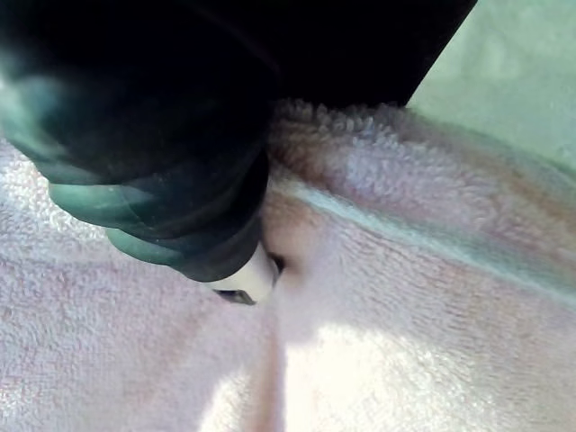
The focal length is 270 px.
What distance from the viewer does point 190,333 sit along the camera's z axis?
112 mm

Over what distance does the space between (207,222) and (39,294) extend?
0.081 metres

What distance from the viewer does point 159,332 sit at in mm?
108

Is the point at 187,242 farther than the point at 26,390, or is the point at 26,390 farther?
the point at 26,390

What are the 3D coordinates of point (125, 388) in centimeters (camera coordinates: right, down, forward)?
(-6.2, 6.5, 10.9)

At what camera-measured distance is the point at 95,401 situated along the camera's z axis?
0.108 meters

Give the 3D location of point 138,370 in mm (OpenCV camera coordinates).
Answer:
(-57, 57, 109)

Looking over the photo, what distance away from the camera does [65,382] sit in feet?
0.343

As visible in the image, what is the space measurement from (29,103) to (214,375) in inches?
4.43

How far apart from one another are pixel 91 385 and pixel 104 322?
0.027 m

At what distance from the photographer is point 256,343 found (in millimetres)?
115

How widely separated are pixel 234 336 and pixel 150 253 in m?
0.066

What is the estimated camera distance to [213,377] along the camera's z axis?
116 millimetres

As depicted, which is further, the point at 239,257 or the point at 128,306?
the point at 128,306

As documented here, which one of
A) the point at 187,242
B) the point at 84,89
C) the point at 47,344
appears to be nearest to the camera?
the point at 84,89

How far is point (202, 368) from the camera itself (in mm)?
115

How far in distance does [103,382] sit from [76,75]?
116mm

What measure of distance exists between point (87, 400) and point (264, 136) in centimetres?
12.3

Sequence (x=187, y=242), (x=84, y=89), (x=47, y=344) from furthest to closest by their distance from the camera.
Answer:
(x=47, y=344) → (x=187, y=242) → (x=84, y=89)

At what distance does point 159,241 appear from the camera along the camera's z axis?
0.061 meters

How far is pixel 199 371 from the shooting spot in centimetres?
11.5

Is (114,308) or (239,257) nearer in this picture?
(239,257)

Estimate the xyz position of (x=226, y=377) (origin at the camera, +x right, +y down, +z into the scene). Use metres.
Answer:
(-0.023, 0.064, 0.116)
